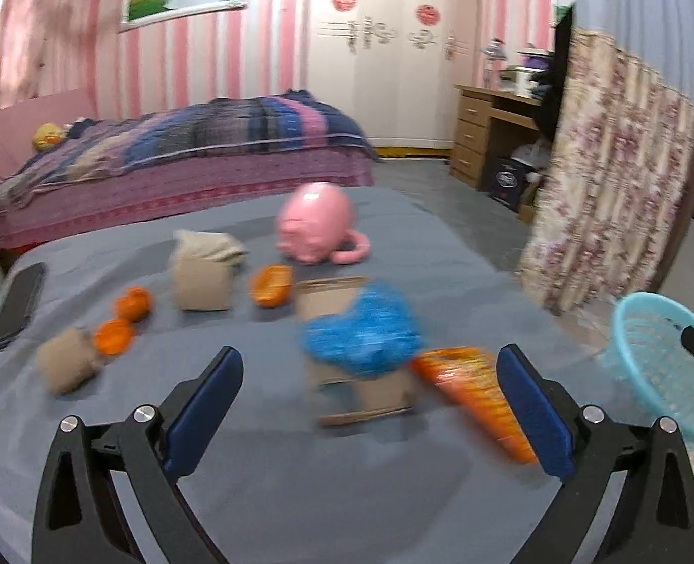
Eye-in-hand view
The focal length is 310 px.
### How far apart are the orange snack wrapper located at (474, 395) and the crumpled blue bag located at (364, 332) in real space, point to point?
The vector from the orange snack wrapper located at (474, 395) to the crumpled blue bag located at (364, 332) has a length of 85 millimetres.

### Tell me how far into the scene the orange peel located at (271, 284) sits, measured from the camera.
From where the picture was taken, the orange peel located at (271, 284) is about 283 millimetres away.

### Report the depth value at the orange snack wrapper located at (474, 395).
The depth of the orange snack wrapper located at (474, 395) is 184 millimetres.

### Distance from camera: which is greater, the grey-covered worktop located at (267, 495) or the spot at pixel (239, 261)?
Between the grey-covered worktop located at (267, 495) and the spot at pixel (239, 261), the object deeper in the scene is the spot at pixel (239, 261).

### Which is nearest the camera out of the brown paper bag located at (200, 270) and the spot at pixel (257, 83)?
Weighing the brown paper bag located at (200, 270) against the spot at pixel (257, 83) for camera distance, the nearer is the brown paper bag located at (200, 270).

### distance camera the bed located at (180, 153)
The image puts the bed located at (180, 153) at a depth of 979 millimetres.

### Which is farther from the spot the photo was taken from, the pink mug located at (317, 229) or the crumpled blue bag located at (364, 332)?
Ranking the pink mug located at (317, 229) and the crumpled blue bag located at (364, 332) by depth, the farther comes out as the pink mug.

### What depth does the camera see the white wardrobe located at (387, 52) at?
From the lens, the white wardrobe located at (387, 52) is about 2064 millimetres away.

